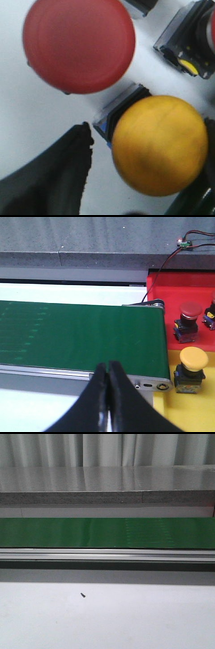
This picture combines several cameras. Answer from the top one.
(1) Determine the physical width of the yellow button at column 160, row 144.
Solution: Best guess: 38 millimeters.
(2) Please compute the straight-line distance between the large red button at column 79, row 39 and the yellow button at column 160, row 144.
Solution: I get 49 millimeters.
